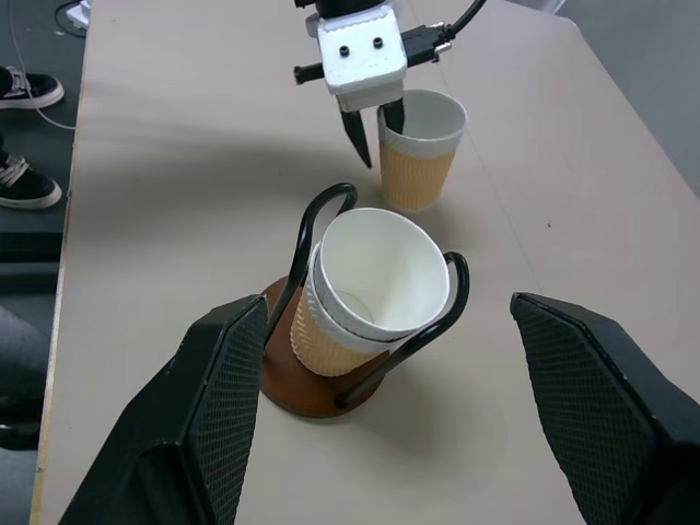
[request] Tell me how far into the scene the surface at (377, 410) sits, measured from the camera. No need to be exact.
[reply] 29 cm
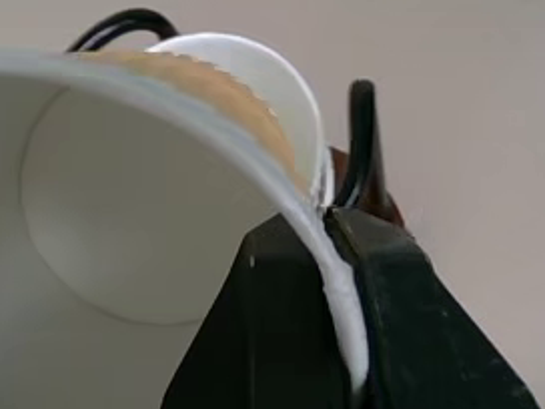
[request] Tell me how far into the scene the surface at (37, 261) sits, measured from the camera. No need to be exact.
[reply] 14 cm
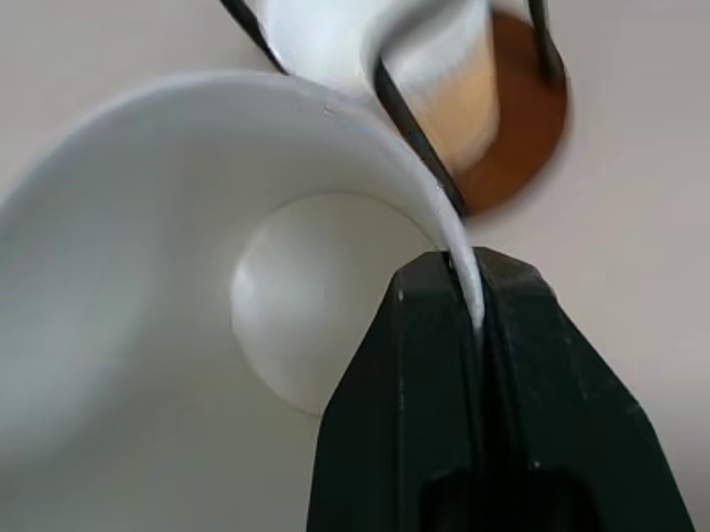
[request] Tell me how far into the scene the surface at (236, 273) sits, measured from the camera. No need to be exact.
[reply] 15 cm
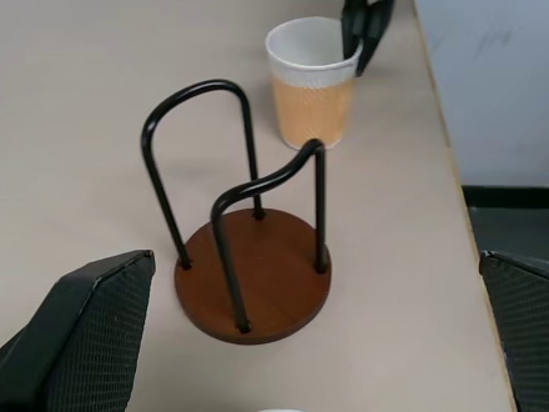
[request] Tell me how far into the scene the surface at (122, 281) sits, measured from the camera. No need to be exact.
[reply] 9 cm
